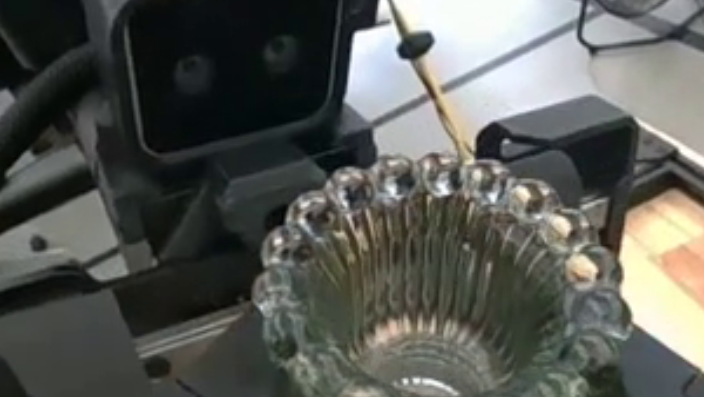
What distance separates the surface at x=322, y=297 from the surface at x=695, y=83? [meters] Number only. 2.44
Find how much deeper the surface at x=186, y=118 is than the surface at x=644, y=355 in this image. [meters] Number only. 0.07
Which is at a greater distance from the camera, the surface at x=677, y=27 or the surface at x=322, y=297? surface at x=677, y=27
